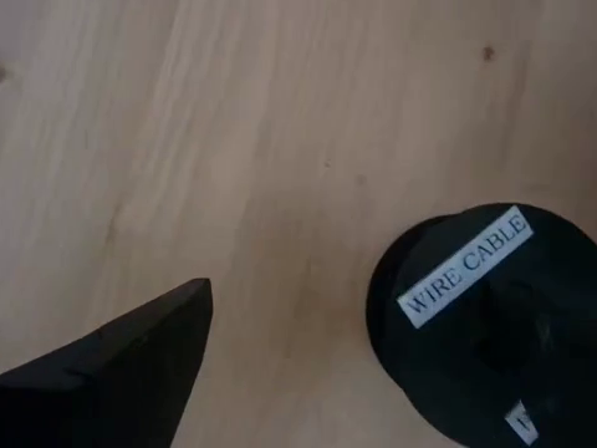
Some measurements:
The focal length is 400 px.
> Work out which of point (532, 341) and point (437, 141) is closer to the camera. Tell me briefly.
Looks like point (532, 341).
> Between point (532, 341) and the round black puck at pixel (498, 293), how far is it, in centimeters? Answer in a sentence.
It's about 1.6 cm.
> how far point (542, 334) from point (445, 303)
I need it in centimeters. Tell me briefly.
About 3.1 cm.
